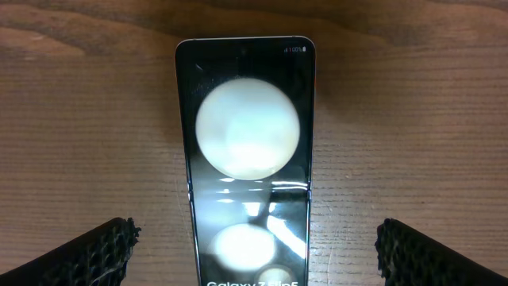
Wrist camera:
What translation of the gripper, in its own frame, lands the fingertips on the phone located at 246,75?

0.4 cm left, 4.6 cm up, 6.1 cm forward

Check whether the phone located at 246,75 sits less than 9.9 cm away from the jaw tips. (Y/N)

Y

